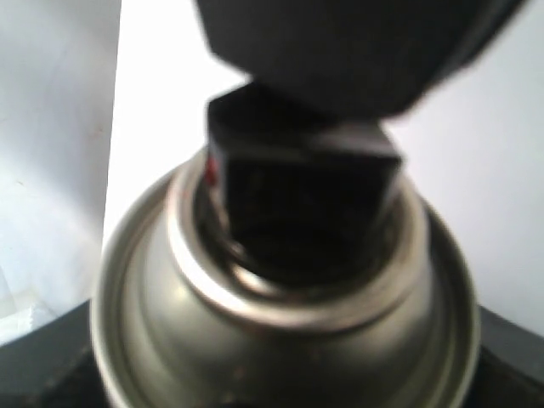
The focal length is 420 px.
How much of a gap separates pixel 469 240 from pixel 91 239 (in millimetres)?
525

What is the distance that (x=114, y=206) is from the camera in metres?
0.377

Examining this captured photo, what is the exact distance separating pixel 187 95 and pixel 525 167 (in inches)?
7.35

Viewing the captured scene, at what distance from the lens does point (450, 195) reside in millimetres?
143

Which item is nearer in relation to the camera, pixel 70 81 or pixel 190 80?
pixel 190 80

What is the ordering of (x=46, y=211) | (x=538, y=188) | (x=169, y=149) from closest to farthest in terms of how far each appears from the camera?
1. (x=538, y=188)
2. (x=169, y=149)
3. (x=46, y=211)

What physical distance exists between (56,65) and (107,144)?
107 mm

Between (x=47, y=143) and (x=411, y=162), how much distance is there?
16.98 inches

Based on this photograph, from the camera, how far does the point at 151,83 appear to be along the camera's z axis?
285 mm

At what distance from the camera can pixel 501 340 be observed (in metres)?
0.075

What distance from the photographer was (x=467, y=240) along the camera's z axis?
142 mm

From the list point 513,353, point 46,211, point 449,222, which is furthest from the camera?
point 46,211

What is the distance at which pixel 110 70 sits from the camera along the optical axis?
0.475 m

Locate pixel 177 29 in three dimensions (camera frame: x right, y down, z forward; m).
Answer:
(-0.055, -0.093, 0.250)

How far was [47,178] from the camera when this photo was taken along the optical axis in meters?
0.483

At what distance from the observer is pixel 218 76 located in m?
0.228

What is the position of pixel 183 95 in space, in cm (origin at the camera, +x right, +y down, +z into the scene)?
(-5.4, -5.5, 25.8)

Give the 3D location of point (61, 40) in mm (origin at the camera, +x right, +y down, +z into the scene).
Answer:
(-212, -147, 429)

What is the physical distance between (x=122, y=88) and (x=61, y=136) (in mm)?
192

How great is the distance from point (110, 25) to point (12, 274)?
12.95 inches

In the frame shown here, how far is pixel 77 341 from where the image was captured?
2.85 inches

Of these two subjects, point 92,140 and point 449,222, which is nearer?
point 449,222

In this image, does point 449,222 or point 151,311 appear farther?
point 449,222
